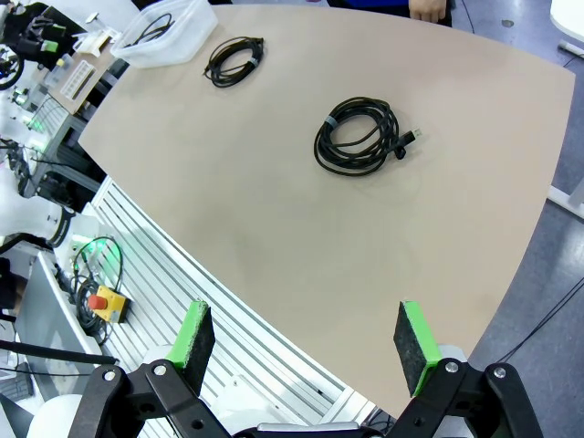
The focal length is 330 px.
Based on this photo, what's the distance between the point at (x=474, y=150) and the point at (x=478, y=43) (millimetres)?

234 millimeters

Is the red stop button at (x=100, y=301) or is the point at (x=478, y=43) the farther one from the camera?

The red stop button at (x=100, y=301)

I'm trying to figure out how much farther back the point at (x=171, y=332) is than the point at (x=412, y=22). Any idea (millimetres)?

173 millimeters

